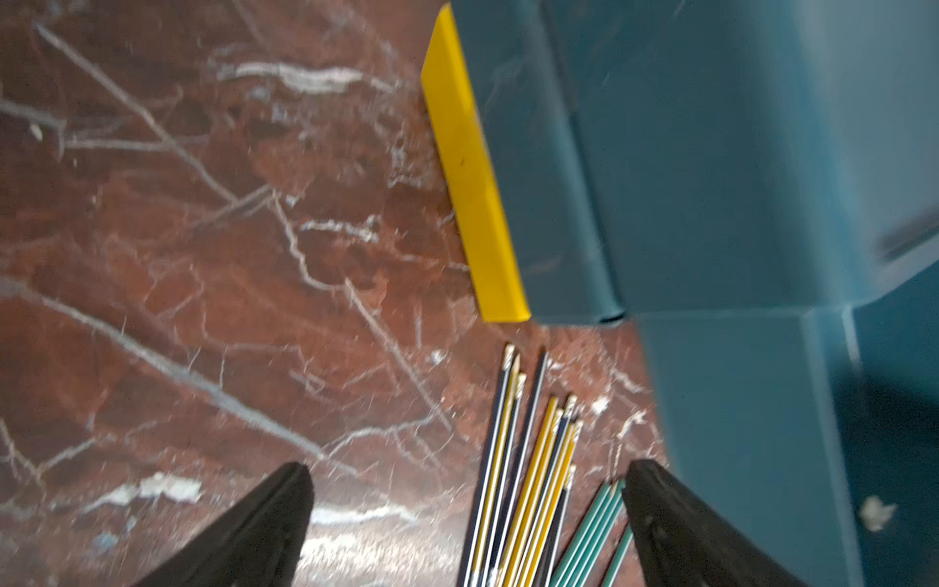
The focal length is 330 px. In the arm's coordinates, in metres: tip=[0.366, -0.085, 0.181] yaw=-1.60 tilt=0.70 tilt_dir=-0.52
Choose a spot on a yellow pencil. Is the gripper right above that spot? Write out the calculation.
Yellow pencil: pixel (555, 414)
Spot straight below the gripper: (385, 393)
Error right in the image ≈ 0.153 m
Error up in the image ≈ -0.026 m
Image right, in the arm's axes = (cos(yaw), sin(yaw)) = (cos(-1.60), sin(-1.60)) = (-0.029, -1.000)
Image up, in the arm's axes = (-sin(yaw), cos(yaw)) = (1.000, -0.029)
Move = error right × image right + error up × image up = 0.153 × (-0.029, -1.000) + (-0.026) × (1.000, -0.029) = (-0.030, -0.152) m
Target = tip + move = (0.366, -0.085) + (-0.030, -0.152) = (0.336, -0.237) m
Length of the move = √((-0.030)² + (-0.152)²) = 0.155 m
Lined up (within 0.02 m)? 0.155 ≥ 0.02, so no
